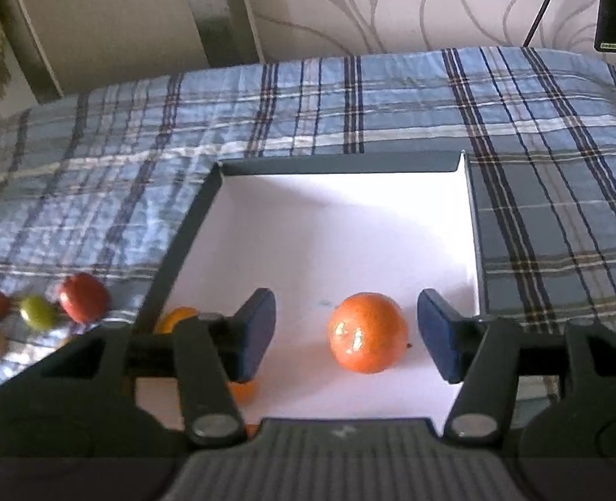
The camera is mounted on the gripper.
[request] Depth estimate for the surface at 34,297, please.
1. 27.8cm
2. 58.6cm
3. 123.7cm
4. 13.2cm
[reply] 1
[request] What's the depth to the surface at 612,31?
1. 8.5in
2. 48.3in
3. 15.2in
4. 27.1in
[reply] 3
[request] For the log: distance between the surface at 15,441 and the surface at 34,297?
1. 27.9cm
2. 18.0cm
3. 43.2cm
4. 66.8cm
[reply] 1
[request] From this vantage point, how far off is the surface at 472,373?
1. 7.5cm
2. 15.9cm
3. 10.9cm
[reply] 1
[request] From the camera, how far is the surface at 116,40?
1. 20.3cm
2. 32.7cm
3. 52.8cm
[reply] 3
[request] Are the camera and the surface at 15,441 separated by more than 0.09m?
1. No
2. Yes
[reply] 1
